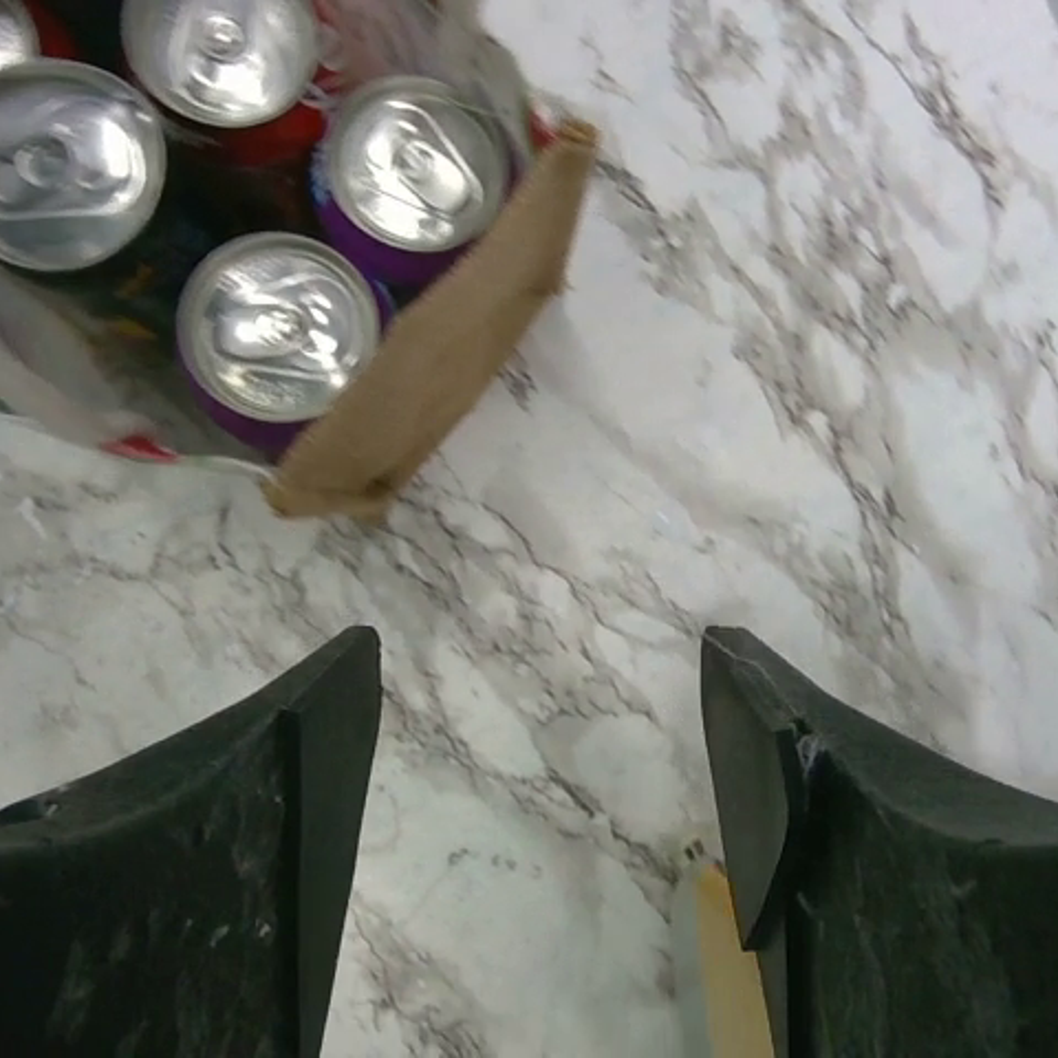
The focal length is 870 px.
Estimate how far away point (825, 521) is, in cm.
40.8
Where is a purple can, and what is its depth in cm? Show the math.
Pixel: (281, 320)
Endpoints: (204, 406), (336, 252)
Apparent size = √((336 − 204)² + (406 − 252)²) = 203 px
Actual size ≈ 5.8 cm
Depth = focal length × actual size ÷ apparent size = 870 × 5.8 ÷ 203 = 24.9 cm
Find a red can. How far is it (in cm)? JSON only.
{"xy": [228, 67], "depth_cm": 25.2}
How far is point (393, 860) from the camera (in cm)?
37.8
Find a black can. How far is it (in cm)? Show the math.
Pixel: (51, 159)
Endpoints: (31, 276), (144, 99)
Apparent size = √((144 − 31)² + (276 − 99)²) = 210 px
Actual size ≈ 5.3 cm
Depth = focal length × actual size ÷ apparent size = 870 × 5.3 ÷ 210 = 22.0 cm
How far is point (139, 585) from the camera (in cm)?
36.0
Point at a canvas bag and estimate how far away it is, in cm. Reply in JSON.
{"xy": [492, 303], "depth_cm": 27.4}
